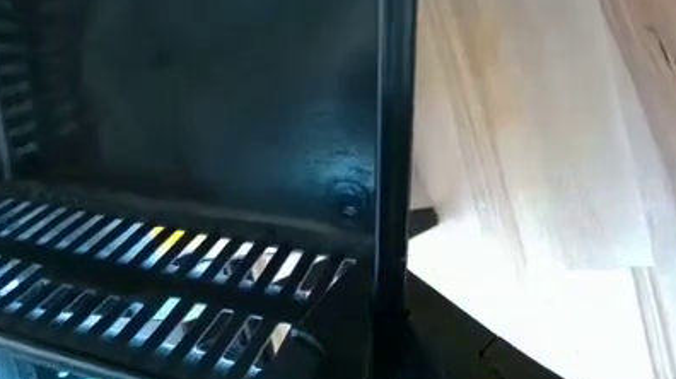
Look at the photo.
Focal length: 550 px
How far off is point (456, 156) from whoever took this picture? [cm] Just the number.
32.1
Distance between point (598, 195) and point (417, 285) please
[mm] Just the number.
213
